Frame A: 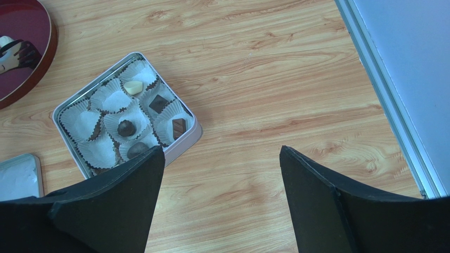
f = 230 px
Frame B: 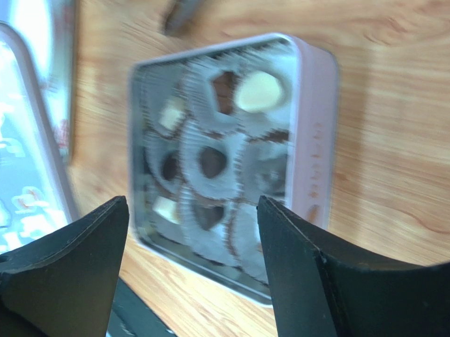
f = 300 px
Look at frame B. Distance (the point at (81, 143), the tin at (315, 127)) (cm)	42.1
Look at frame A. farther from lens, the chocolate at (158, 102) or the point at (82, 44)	point at (82, 44)
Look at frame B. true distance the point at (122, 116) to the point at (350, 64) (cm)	29.2
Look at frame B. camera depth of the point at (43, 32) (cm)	45.7
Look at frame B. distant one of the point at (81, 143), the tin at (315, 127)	point at (81, 143)
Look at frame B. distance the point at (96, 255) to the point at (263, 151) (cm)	16.7
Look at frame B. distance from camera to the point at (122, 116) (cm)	40.1
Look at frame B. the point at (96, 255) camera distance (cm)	9.7
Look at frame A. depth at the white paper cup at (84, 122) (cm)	39.0
